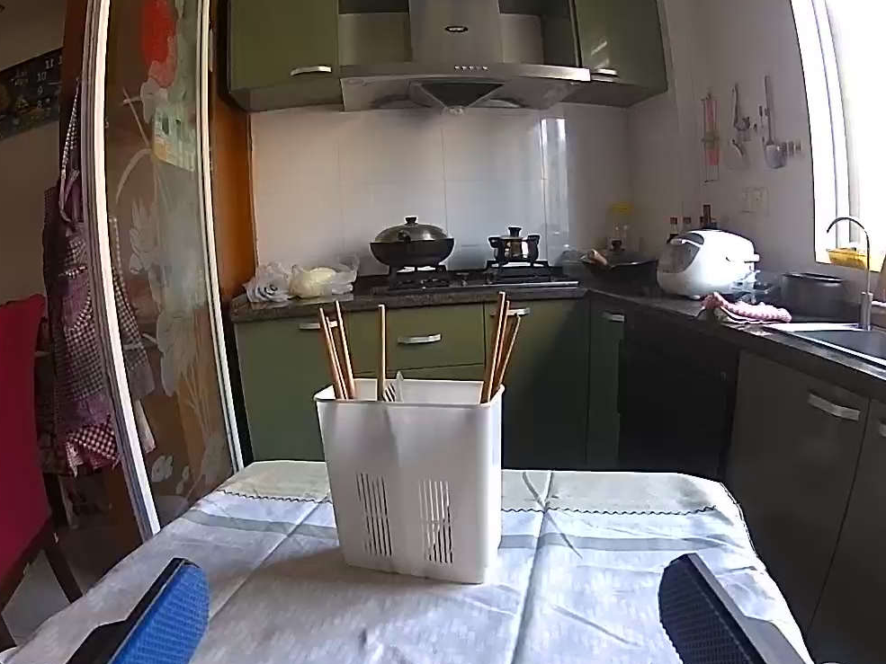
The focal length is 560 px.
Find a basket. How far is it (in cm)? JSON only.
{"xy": [415, 466], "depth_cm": 42.4}
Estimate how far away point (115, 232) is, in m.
0.964
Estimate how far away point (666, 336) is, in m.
1.400
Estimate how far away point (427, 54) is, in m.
1.825
